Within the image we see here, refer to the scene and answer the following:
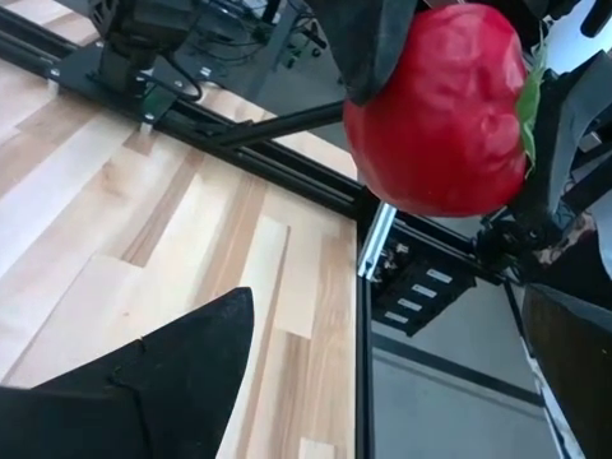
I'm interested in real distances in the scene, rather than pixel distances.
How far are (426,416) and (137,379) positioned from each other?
162.9 cm

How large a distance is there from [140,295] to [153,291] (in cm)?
1.2

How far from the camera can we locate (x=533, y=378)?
190.7cm

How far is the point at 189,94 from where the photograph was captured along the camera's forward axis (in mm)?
602

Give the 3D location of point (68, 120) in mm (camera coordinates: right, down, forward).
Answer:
(-267, -123, 496)

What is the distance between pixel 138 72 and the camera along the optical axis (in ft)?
1.720

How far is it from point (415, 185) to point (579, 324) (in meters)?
0.059

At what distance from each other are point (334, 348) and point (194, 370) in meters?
0.375

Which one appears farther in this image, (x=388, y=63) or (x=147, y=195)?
(x=147, y=195)

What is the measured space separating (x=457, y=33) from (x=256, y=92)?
2391 millimetres

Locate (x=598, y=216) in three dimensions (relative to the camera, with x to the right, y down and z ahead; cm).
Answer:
(150.4, -7.0, 196.3)

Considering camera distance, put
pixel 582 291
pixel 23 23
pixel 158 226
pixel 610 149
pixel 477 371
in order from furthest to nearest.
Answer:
pixel 582 291, pixel 477 371, pixel 23 23, pixel 158 226, pixel 610 149

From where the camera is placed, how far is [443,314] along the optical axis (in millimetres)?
1938

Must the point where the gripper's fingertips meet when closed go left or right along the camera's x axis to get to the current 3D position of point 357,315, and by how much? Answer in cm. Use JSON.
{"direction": "right", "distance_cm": 4.0}

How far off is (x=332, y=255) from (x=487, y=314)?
1885mm

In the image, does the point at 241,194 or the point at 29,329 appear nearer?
the point at 29,329

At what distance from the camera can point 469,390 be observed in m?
1.657

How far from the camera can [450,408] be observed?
1.546m

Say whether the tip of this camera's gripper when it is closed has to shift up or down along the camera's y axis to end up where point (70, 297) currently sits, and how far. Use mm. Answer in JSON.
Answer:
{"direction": "down", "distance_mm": 36}

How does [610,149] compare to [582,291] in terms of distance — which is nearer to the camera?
[610,149]

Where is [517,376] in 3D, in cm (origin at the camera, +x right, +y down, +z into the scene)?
(100.6, 70.4, 185.8)

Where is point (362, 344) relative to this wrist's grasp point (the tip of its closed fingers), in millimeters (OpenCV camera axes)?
(42, 109, 349)

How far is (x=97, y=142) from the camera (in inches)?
19.41

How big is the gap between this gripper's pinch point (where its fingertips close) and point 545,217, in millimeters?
60

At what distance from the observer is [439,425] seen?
146.9 centimetres

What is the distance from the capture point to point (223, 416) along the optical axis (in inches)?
3.56

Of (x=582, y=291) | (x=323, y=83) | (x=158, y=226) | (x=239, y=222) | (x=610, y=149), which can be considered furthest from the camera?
(x=323, y=83)
